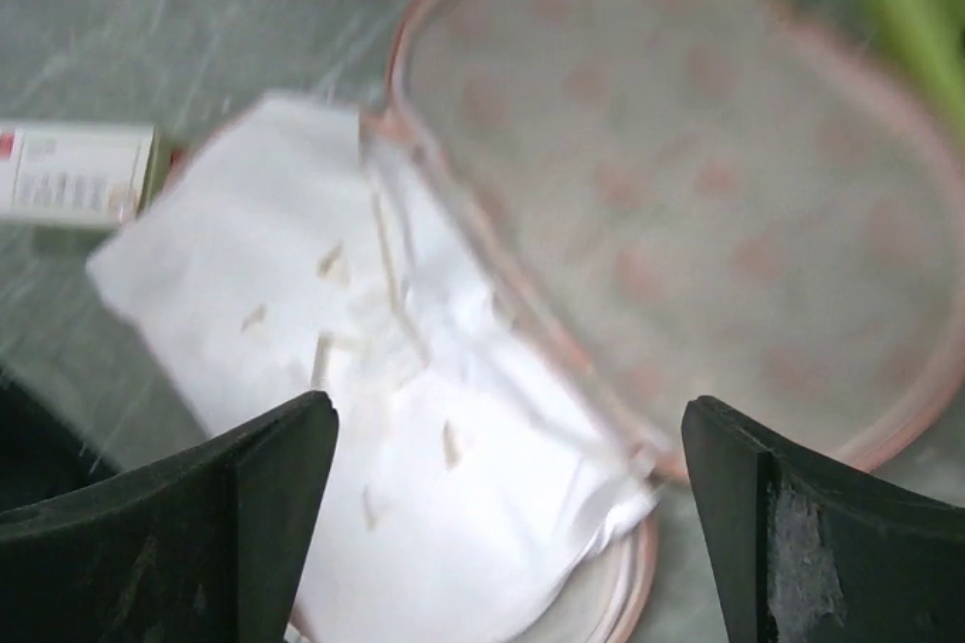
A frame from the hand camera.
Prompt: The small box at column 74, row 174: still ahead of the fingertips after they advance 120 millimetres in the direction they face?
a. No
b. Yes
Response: b

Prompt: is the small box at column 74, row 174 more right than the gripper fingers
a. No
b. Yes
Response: a

